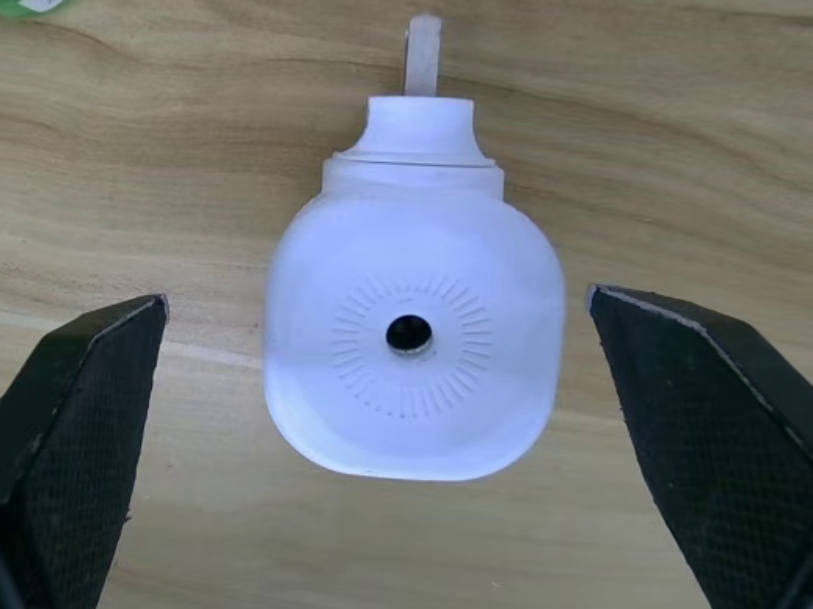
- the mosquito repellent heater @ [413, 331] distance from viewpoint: 10.0 cm
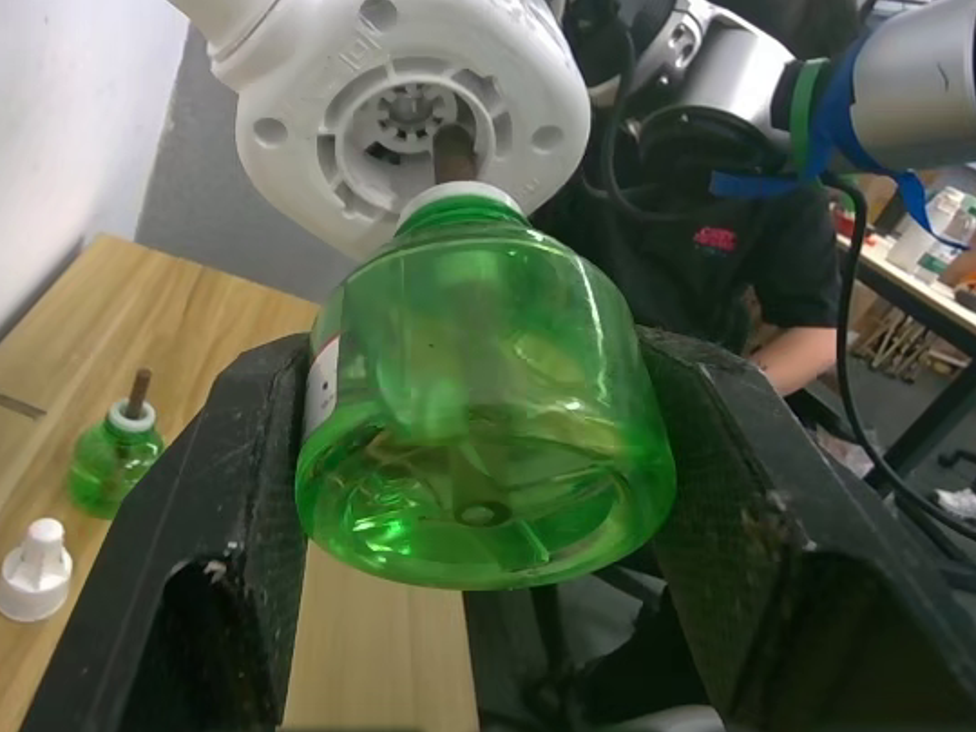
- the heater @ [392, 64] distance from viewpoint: 11.0 cm
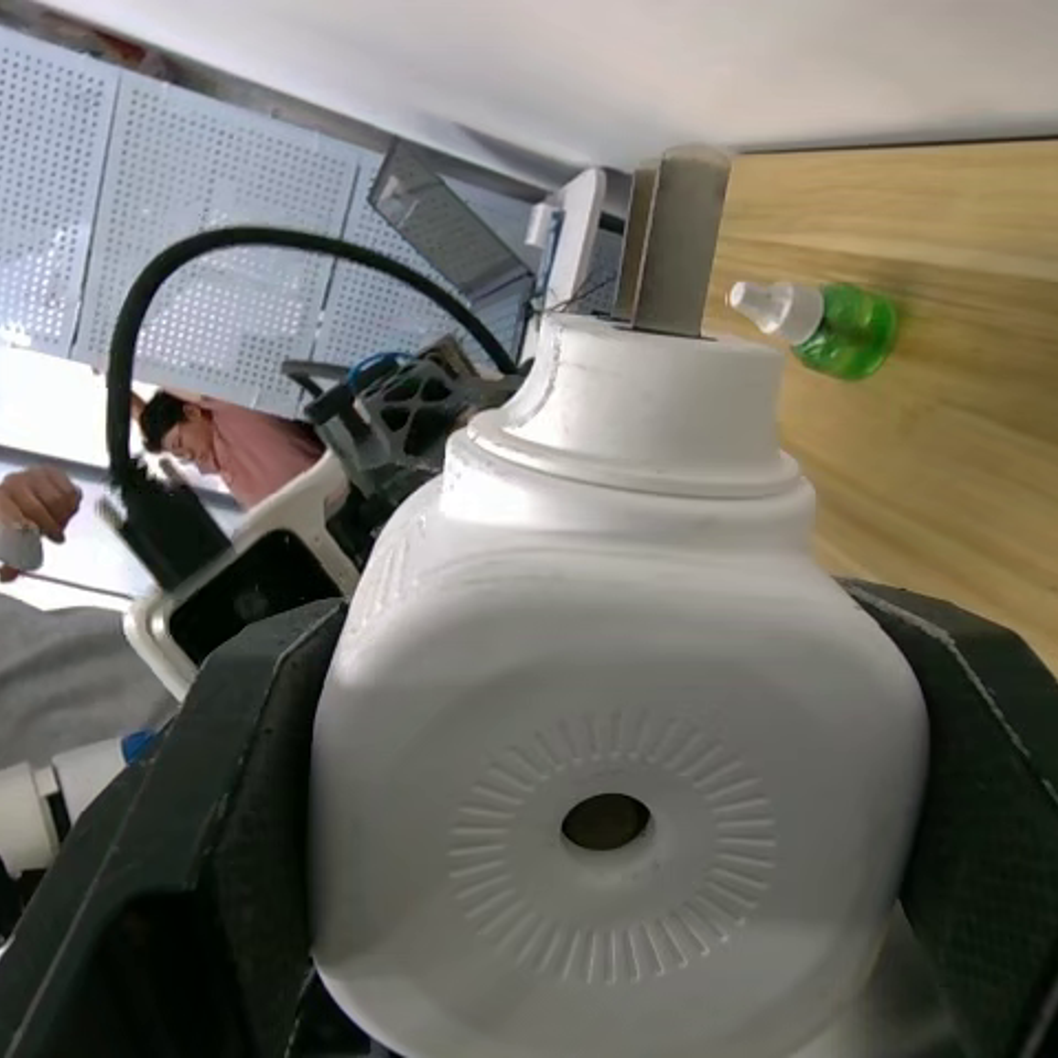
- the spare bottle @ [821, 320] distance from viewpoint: 42.4 cm
